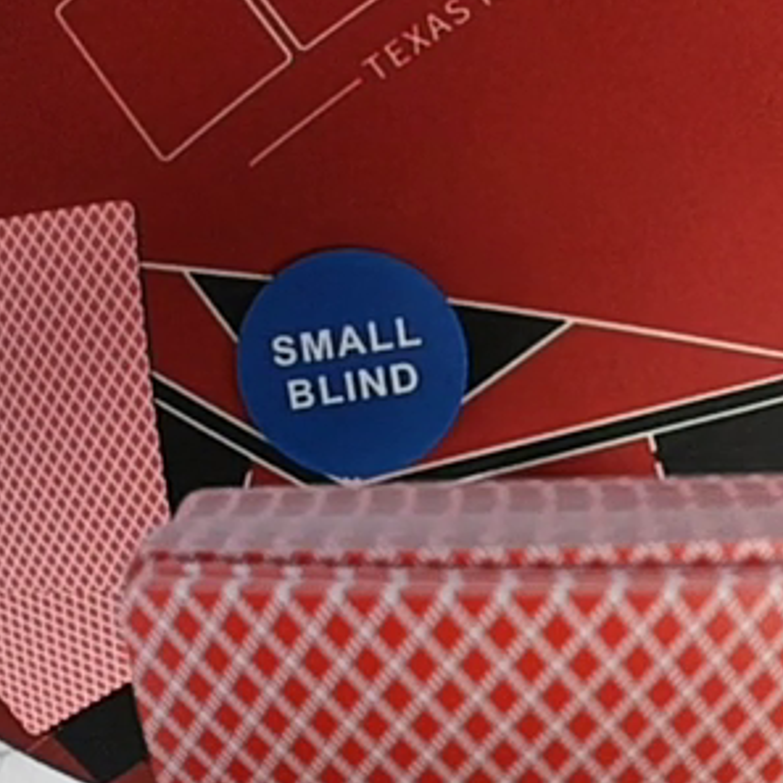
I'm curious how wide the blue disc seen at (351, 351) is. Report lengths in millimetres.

The real width of the blue disc seen at (351, 351) is roughly 49 millimetres.

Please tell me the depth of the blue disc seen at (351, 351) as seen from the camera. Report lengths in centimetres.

Along the camera's viewing axis, the blue disc seen at (351, 351) is 18.1 centimetres out.

